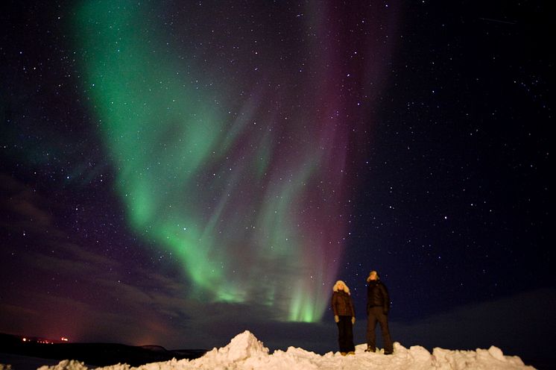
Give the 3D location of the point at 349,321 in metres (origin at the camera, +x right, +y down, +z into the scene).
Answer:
(1.97, 3.76, 8.17)

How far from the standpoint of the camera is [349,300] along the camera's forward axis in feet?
27.3

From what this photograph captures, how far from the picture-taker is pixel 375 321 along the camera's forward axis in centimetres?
779

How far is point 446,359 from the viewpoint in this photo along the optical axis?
6.11 m

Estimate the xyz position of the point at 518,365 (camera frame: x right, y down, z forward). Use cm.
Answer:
(435, 326, 536)

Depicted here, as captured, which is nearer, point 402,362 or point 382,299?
point 402,362

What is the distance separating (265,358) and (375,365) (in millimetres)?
2743

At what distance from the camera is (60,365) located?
782 cm

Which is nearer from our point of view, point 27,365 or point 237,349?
point 237,349

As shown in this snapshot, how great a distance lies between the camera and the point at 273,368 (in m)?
7.13

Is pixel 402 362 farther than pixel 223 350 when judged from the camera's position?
No

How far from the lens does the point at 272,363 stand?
7340 mm

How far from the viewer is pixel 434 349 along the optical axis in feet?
21.4

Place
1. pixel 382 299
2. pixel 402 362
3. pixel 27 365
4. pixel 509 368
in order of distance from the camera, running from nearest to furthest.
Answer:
pixel 509 368, pixel 402 362, pixel 382 299, pixel 27 365

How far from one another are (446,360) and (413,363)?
0.64 metres

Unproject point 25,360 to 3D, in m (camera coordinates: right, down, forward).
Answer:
(-14.36, 9.99, 16.84)

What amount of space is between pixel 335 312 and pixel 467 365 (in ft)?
10.7

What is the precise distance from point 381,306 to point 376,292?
1.14 ft

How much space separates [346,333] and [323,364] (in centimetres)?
120

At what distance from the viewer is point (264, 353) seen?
8203 mm

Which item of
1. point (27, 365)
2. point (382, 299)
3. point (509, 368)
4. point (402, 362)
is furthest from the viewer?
point (27, 365)

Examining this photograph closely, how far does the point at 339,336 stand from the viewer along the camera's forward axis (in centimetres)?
800

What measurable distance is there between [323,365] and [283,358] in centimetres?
101
